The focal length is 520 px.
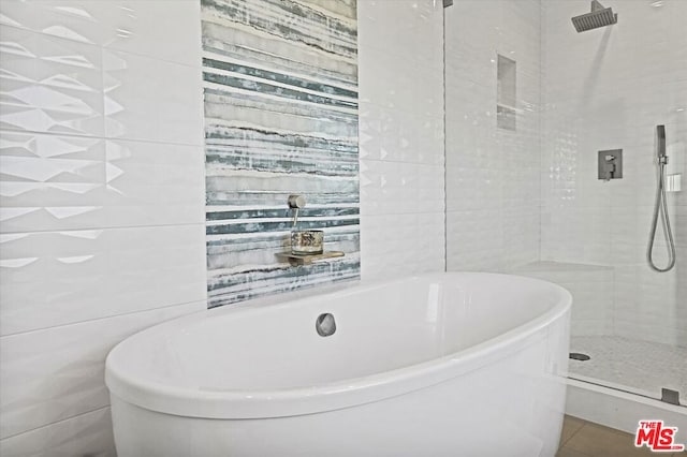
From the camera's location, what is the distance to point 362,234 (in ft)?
7.95

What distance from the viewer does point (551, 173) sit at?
288cm

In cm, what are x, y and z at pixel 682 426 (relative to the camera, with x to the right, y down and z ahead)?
(134, 78, 207)

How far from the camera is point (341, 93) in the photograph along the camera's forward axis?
2311mm

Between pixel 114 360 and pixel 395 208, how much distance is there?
1.66m

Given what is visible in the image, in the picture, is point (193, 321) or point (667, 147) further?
point (667, 147)

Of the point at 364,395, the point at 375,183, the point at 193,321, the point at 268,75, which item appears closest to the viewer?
the point at 364,395

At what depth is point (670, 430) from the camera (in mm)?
2092

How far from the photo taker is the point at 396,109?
8.54 ft

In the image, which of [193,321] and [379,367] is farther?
[379,367]

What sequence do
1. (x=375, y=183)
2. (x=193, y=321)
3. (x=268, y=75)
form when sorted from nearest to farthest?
(x=193, y=321), (x=268, y=75), (x=375, y=183)

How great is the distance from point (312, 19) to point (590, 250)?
183 centimetres

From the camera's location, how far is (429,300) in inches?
93.7

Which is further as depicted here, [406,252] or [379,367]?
[406,252]

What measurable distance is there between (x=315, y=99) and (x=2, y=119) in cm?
118

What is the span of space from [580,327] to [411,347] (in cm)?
91

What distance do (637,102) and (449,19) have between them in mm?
1075

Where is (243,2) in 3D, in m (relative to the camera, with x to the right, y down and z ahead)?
(-0.37, -0.83, 1.92)

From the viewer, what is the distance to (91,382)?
4.91 feet

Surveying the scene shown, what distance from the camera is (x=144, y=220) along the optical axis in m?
1.62

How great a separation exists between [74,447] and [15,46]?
110 centimetres

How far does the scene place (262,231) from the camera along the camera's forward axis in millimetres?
2006

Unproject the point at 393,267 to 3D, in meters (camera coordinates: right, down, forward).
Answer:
(0.25, 0.19, 2.60)
